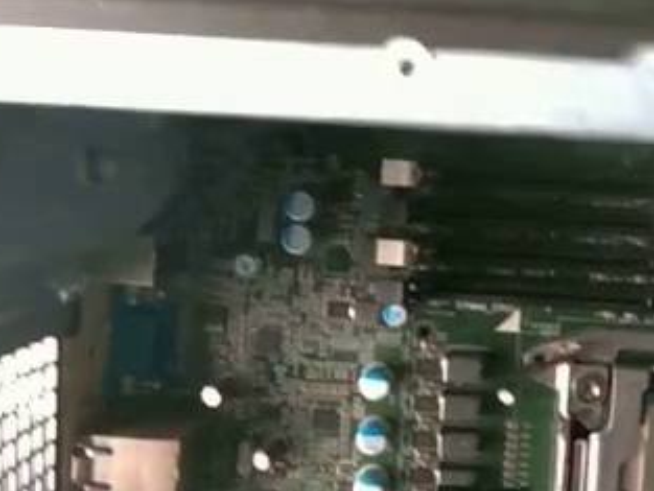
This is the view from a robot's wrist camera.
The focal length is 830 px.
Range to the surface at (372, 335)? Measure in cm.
About 23.3 centimeters
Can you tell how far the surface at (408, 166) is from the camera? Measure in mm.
About 209 millimeters
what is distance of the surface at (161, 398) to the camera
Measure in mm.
About 235 millimeters
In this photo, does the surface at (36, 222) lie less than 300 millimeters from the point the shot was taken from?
Yes
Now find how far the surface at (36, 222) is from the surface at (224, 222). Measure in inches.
About 4.0 inches
